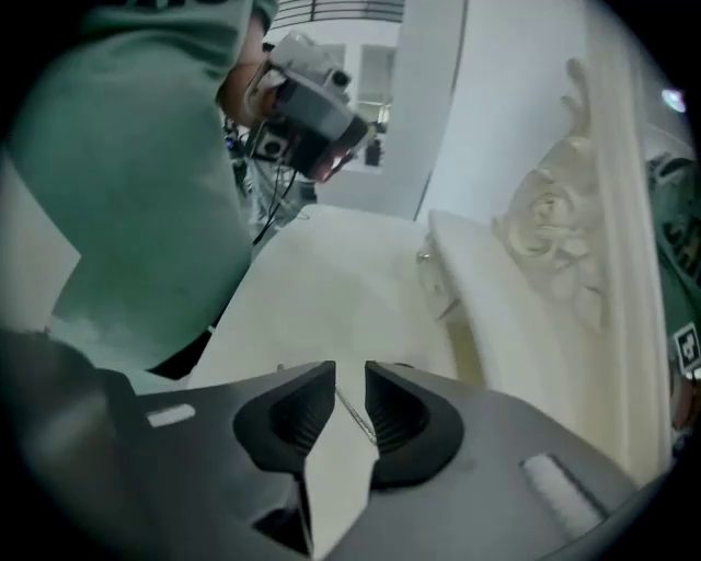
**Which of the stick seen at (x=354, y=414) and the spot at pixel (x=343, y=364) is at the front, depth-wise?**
the stick seen at (x=354, y=414)

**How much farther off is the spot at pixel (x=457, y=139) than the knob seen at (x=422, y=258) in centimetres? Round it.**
about 45 centimetres

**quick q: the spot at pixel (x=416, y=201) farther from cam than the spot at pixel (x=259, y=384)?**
yes

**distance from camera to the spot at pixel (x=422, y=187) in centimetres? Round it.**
about 96 centimetres

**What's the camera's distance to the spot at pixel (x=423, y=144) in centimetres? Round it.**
about 78 centimetres

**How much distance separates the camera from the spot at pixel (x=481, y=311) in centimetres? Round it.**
about 14 centimetres

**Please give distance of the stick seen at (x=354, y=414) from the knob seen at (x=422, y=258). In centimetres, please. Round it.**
about 25 centimetres

